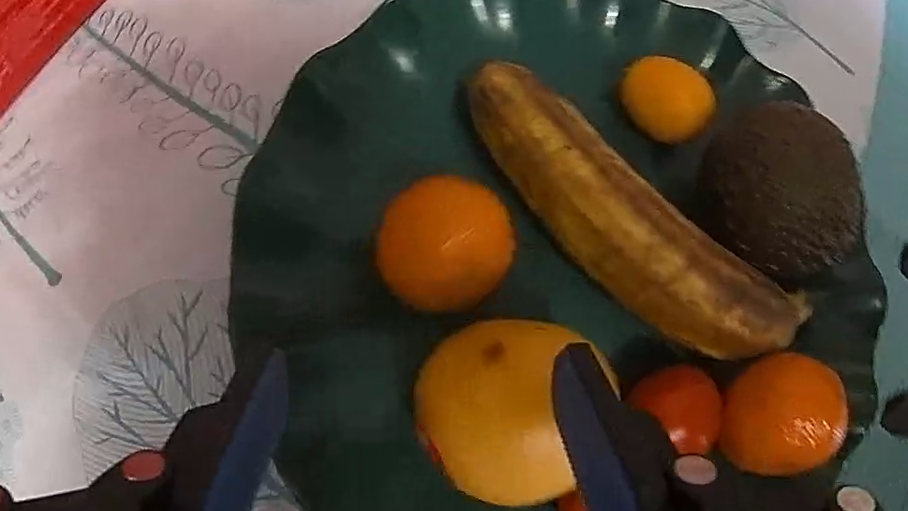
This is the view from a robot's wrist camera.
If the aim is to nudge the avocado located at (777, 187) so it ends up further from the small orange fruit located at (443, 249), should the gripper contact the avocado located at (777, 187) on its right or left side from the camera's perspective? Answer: Left
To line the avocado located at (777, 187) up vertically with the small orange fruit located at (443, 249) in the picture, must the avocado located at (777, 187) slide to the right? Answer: No
